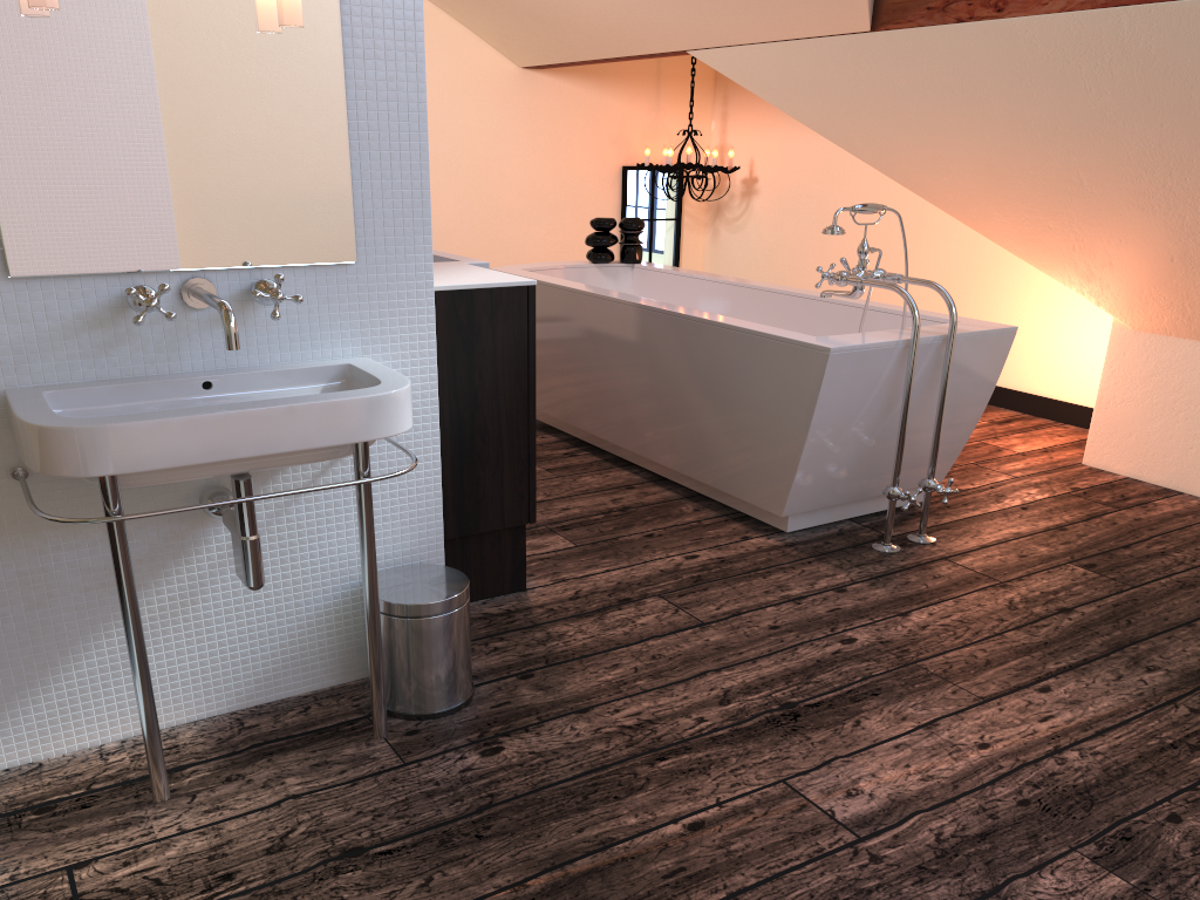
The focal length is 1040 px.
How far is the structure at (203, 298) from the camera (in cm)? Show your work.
Opposite edges: (131, 304), (303, 296)
Physical span: about 30.1 cm
Span in the image = sqrt((303 - 131)^2 + (304 - 296)^2) = 172 px
Depth = focal length * physical span / span in the image = 1040 * 30.1 / 172 = 182.0 cm
